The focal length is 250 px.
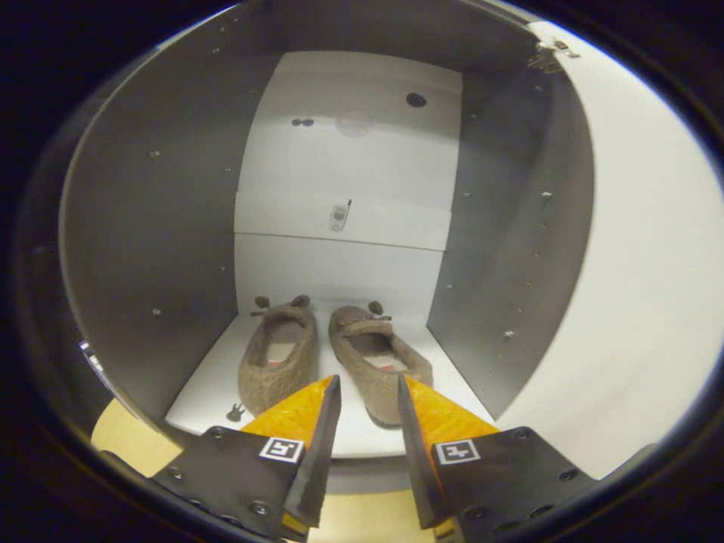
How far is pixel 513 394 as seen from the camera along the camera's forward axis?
0.174 meters

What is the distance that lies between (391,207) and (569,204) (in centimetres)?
26.6

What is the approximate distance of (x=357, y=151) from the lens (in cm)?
34.5

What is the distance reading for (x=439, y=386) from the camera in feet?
0.857

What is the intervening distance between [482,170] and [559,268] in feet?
0.665

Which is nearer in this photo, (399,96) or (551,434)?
(551,434)

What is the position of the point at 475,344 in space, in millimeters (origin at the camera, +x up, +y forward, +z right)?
(-101, 266, 137)

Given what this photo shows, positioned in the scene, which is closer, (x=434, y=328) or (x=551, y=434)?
(x=551, y=434)

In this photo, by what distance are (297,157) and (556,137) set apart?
344mm

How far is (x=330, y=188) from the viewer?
0.356m

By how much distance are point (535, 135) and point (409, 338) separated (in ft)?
1.221

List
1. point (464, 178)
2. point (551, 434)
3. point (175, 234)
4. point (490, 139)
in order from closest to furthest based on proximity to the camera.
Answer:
1. point (551, 434)
2. point (175, 234)
3. point (490, 139)
4. point (464, 178)

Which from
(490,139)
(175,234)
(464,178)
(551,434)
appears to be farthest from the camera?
(464,178)

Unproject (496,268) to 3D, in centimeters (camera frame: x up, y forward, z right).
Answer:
(0.5, 24.6, 14.9)

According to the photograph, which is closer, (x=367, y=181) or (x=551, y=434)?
(x=551, y=434)

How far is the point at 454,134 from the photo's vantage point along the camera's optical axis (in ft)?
1.127

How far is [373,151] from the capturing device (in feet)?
1.136

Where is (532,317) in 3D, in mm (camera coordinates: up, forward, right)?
(-45, 178, 149)

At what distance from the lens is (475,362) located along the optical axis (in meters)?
0.258

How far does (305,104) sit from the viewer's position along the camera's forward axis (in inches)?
12.11

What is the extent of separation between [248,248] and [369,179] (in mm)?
228

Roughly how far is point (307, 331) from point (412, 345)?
0.180m

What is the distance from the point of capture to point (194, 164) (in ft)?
0.642
